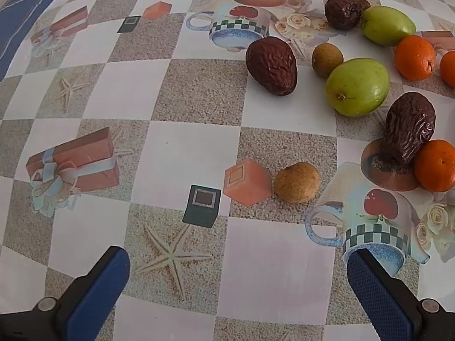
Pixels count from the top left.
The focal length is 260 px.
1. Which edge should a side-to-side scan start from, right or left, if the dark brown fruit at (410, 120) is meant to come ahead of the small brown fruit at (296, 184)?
Right
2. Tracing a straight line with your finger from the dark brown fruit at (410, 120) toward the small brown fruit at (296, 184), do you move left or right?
Left
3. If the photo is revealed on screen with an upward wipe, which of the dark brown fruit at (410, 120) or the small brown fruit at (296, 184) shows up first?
The small brown fruit
